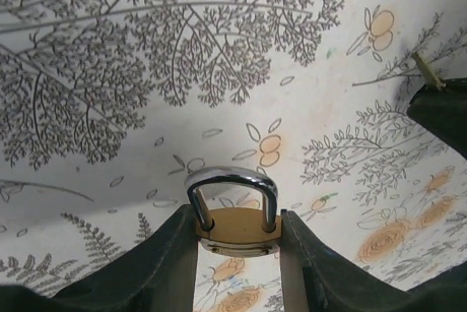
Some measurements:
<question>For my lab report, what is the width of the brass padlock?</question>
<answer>2.8 centimeters</answer>
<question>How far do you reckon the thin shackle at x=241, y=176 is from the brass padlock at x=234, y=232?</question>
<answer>2.6 centimeters</answer>
